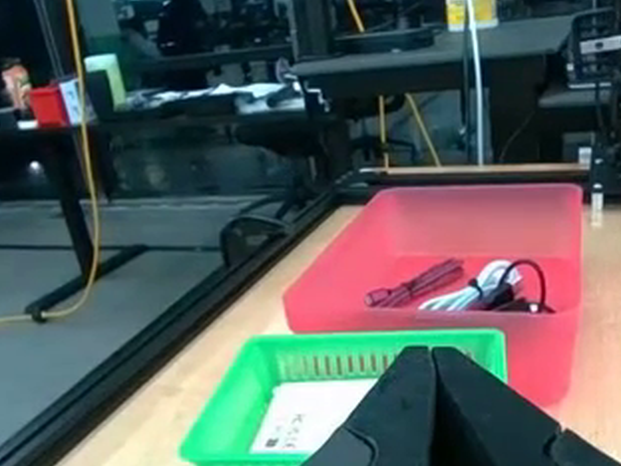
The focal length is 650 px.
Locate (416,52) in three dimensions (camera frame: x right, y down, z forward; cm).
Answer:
(18.8, -31.3, 112.8)

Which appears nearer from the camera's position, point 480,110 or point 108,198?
point 480,110

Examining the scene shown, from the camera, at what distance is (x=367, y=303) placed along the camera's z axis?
0.520 m

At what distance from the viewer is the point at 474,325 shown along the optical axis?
14.32 inches

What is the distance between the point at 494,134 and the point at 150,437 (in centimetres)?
84.9

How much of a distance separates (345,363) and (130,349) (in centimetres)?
19.1

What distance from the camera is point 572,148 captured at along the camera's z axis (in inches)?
41.22

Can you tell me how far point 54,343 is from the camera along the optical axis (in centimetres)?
256.9

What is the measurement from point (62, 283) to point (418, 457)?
3.294 meters

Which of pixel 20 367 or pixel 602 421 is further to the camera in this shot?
pixel 20 367

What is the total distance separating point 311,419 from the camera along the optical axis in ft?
1.131

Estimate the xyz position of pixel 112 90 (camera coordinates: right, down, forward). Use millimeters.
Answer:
(-705, -509, 2424)

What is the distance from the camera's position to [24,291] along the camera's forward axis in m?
3.140

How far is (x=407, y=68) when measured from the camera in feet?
3.612

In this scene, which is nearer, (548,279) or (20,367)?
(548,279)

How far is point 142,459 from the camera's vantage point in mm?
378

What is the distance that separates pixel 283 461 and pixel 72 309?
278.5 centimetres

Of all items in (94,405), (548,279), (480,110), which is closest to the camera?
(94,405)

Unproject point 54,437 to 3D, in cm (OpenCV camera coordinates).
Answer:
(-15.0, 12.1, 38.9)

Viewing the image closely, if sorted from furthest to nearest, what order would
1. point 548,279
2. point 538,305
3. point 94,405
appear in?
point 548,279 > point 538,305 > point 94,405

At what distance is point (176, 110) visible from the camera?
7.695ft

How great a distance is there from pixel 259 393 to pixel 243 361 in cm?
2.0

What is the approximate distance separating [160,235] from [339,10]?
263.1cm
